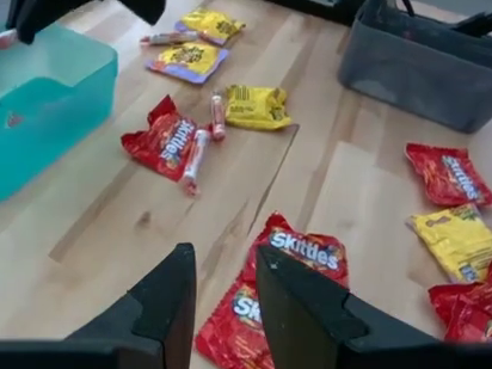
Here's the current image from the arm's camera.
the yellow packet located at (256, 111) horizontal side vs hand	Right.
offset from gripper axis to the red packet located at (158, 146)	4cm to the left / 3cm down.
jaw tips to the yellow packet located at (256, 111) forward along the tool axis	32cm.
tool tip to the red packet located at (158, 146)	27cm.
